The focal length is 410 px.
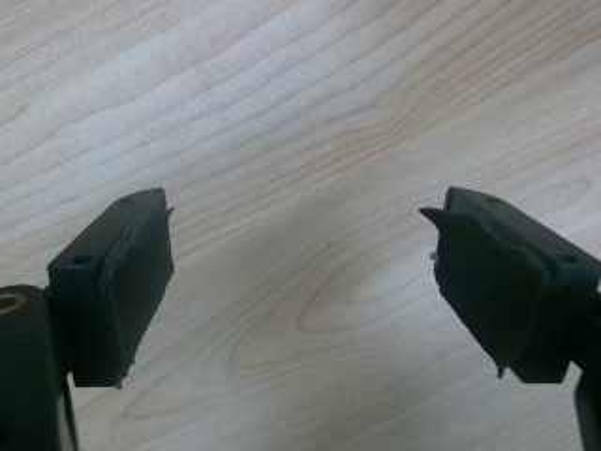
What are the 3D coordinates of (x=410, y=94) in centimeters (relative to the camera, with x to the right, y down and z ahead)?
(4.3, -5.2, 16.4)

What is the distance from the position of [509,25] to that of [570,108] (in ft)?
0.134

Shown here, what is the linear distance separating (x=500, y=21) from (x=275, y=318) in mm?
149

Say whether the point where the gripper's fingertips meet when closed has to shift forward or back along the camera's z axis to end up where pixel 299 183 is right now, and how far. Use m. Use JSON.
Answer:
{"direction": "forward", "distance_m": 0.053}

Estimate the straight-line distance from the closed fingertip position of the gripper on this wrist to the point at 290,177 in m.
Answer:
0.055

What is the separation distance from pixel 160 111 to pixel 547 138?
15.4cm

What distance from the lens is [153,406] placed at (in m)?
0.155

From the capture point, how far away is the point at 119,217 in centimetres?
9.0

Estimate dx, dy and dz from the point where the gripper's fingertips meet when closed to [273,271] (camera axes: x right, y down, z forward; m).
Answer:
(-0.009, 0.022, 0.051)

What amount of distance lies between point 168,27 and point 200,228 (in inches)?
3.28

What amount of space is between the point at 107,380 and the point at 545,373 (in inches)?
3.33

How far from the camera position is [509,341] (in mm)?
83

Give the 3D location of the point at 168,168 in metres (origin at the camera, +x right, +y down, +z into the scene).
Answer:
(-0.053, -0.023, 0.160)

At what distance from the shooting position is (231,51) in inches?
6.43

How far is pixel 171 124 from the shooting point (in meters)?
0.161

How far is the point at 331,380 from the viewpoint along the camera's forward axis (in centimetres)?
15.7

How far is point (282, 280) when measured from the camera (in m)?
0.159

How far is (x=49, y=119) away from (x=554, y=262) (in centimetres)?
17.7

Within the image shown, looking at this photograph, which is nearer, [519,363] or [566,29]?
[519,363]

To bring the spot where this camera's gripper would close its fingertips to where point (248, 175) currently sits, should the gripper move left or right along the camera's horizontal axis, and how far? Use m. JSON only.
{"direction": "left", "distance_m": 0.019}

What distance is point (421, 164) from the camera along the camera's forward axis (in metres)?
0.163

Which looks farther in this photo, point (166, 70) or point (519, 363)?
point (166, 70)

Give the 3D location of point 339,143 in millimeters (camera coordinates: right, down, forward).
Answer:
(15, -32, 162)

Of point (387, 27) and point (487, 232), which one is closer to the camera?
point (487, 232)

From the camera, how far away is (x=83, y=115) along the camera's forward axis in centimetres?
16.0
